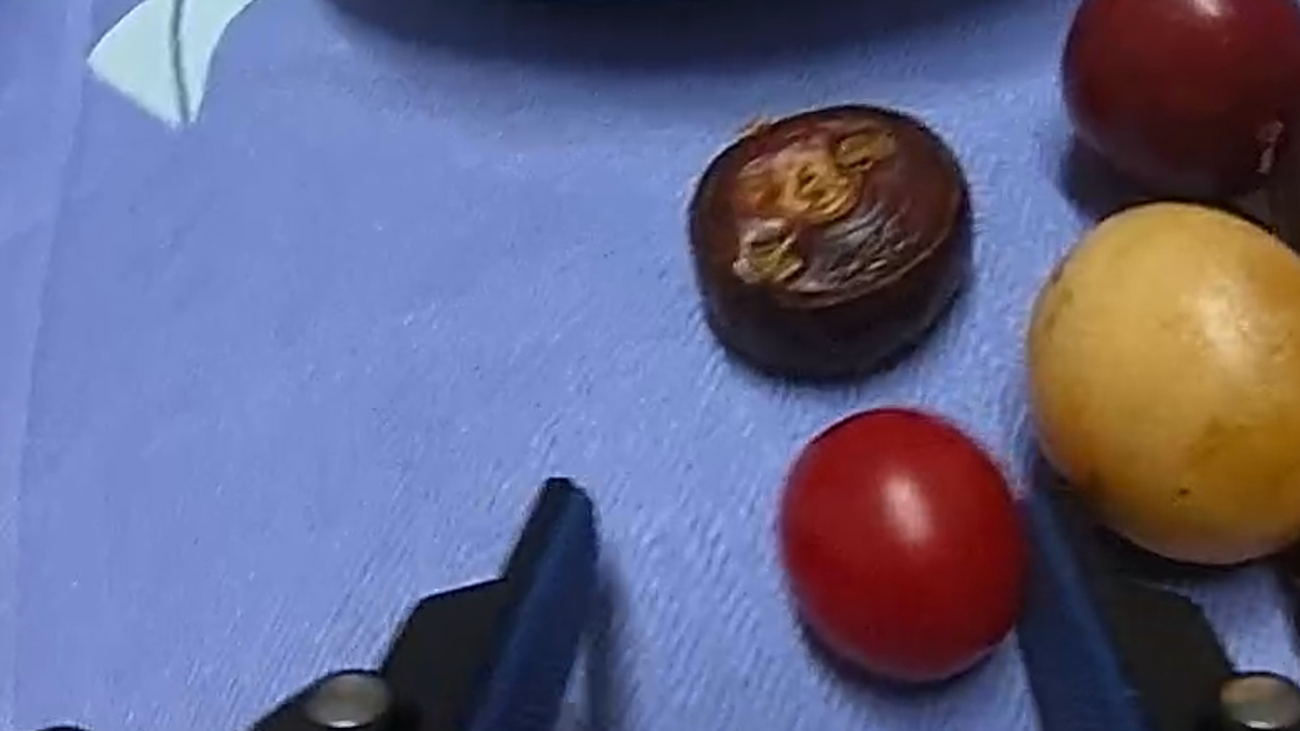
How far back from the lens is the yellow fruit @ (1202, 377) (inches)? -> Somewhere near 3.9 inches.
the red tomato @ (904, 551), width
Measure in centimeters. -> Close to 2.6 centimeters.
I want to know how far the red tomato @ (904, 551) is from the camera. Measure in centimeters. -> Around 10.4 centimeters.
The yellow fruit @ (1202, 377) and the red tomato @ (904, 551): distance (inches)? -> Roughly 1.4 inches in a straight line.
